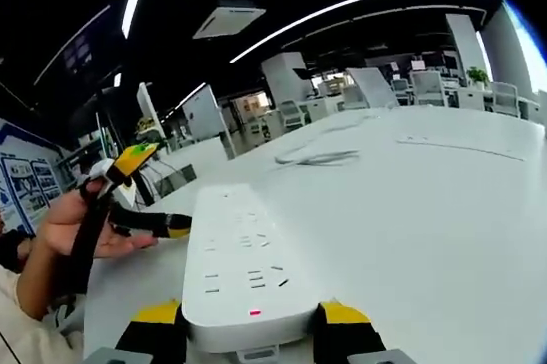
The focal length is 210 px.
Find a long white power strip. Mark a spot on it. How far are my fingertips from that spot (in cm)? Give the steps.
Where the fingertips would meet: pixel (268, 296), depth ≈ 12.8 cm
Long white power strip: pixel (247, 296), depth ≈ 9.9 cm
Forward = object depth - fingertip depth = 9.9 - 12.8 = -2.9 cm
Right of the fingertips ≈ -1.3 cm
Down from the fingertips ≈ -1.3 cm
Total distance = √(forward² + right² + down²) = √((-2.9)² + (-1.3)² + (-1.3)²) = 3.4 cm
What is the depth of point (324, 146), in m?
0.459
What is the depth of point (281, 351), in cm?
10.2
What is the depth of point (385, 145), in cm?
34.3
